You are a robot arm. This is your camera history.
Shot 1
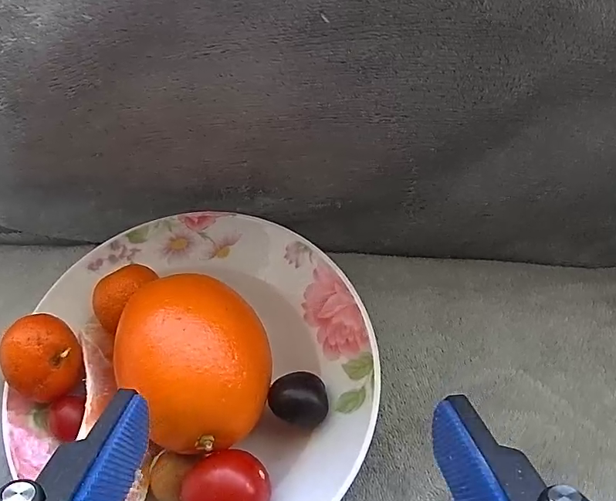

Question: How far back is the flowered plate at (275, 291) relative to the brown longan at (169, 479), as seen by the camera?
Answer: 5.7 centimetres.

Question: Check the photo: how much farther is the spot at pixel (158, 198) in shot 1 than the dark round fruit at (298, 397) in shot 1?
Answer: 6.7 centimetres.

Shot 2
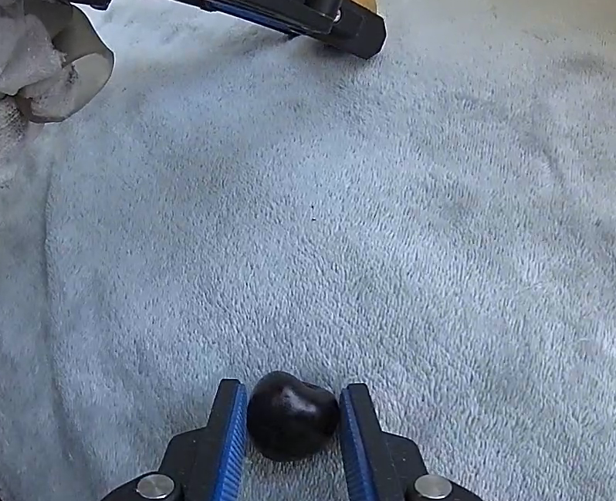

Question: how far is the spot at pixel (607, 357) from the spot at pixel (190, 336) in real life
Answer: 12.9 centimetres.

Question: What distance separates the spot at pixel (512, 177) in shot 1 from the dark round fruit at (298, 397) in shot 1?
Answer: 12.9 centimetres.

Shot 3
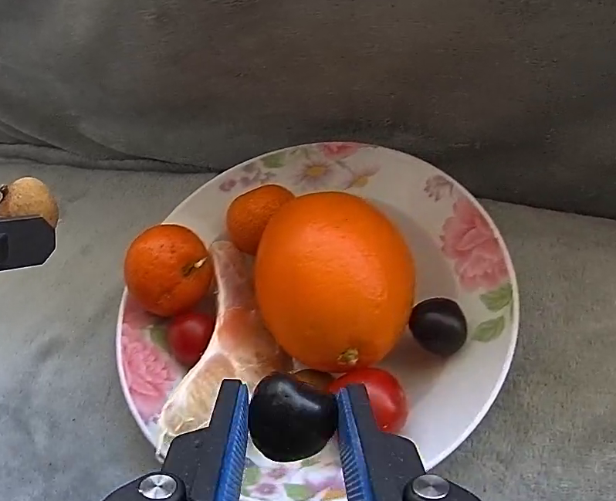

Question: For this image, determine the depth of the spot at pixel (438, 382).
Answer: 17.8 centimetres.

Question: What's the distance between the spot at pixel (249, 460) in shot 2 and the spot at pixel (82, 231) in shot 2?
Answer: 11.3 centimetres.

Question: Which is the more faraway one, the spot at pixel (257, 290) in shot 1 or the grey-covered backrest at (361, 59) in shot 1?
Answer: The spot at pixel (257, 290) in shot 1.

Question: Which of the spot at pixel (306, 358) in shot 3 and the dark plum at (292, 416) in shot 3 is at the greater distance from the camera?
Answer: The spot at pixel (306, 358) in shot 3.

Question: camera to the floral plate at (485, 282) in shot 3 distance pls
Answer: 19.2 centimetres.

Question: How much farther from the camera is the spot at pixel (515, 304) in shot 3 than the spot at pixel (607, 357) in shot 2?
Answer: 6.1 centimetres.

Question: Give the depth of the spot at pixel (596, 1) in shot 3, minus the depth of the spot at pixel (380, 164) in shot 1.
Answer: -6.8 centimetres.

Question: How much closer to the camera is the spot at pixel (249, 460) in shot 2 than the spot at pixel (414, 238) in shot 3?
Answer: 9.7 centimetres.

